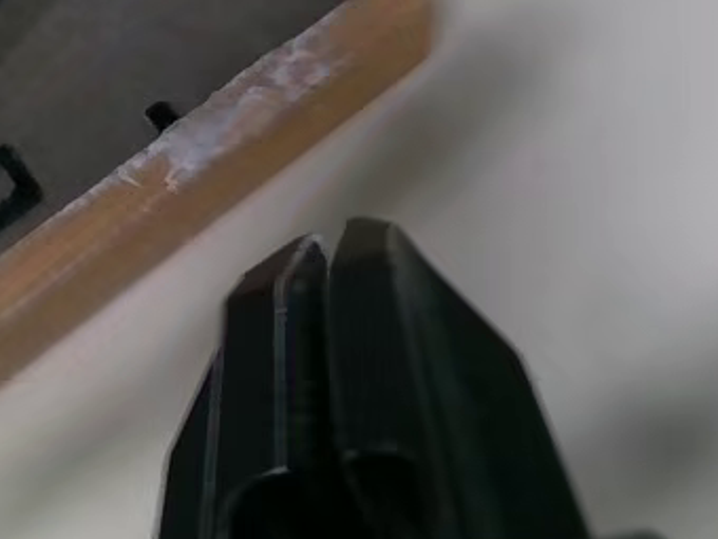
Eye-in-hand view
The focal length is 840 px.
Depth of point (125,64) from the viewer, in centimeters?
That's 15.0 cm.
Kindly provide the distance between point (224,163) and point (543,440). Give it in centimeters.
Around 9.6 cm, point to point.
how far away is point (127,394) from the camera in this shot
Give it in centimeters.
I'd say 14.9 cm.
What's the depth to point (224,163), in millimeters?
151 mm or so.
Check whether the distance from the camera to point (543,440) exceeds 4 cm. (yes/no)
Yes.
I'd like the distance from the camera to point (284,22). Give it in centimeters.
15.8 cm from the camera.
